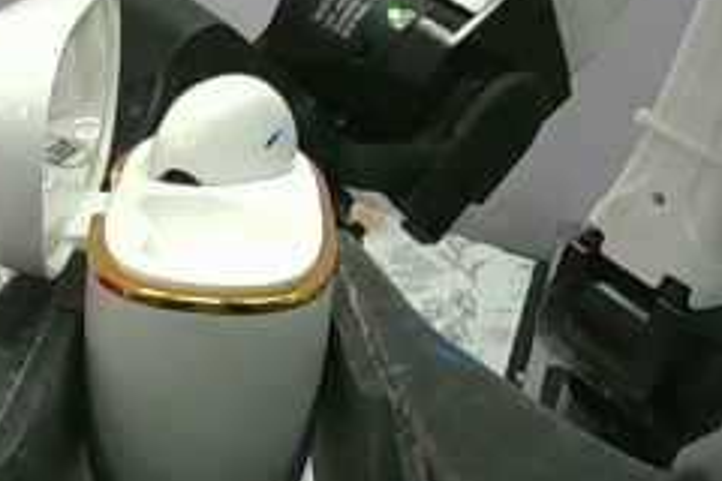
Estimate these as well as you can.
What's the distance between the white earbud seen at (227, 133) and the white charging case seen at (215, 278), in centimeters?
approx. 2 centimetres

